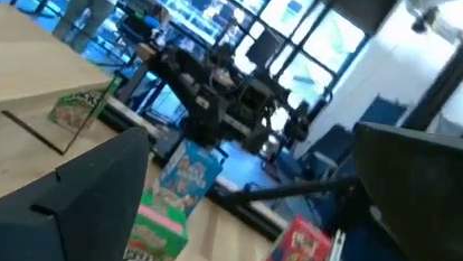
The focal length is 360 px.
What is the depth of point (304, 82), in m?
4.00
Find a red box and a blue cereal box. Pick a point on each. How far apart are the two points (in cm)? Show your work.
Red box: pixel (300, 252), depth ~ 60.6 cm
Blue cereal box: pixel (194, 168), depth ~ 59.7 cm
Offset across the image ~ 22.9 cm
Depth offset = 60.6 - 59.7 = 0.9 cm
Distance = sqrt(offset across the image**2 + depth offset**2) = sqrt(22.9**2 + 0.9**2) = 22.9 cm
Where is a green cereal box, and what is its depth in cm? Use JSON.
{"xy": [159, 233], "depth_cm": 34.0}
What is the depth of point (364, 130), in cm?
9.8
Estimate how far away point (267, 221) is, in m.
0.84
